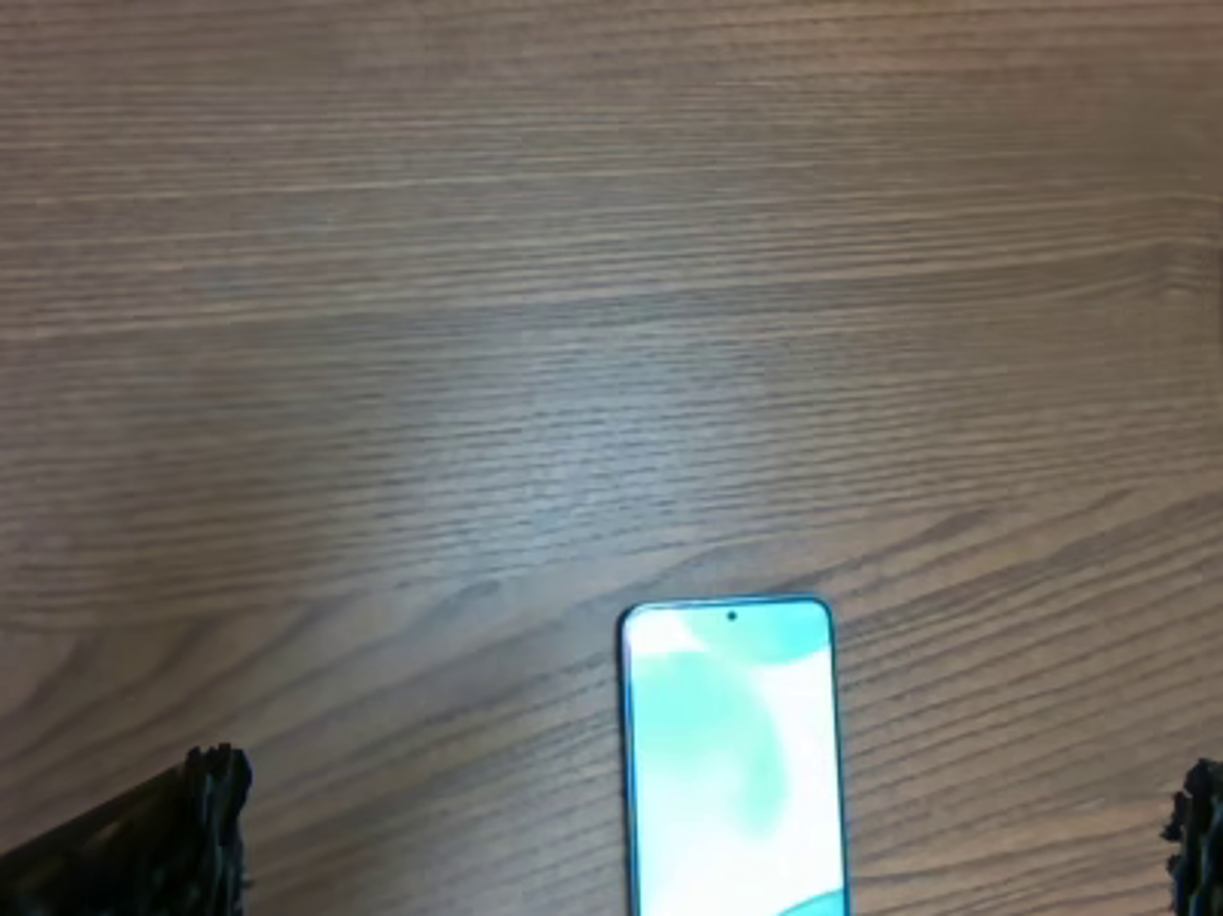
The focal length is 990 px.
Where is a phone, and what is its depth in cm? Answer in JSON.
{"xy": [738, 896], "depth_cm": 32.8}
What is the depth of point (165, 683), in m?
0.292
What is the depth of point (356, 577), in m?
0.312
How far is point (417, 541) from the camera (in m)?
0.318
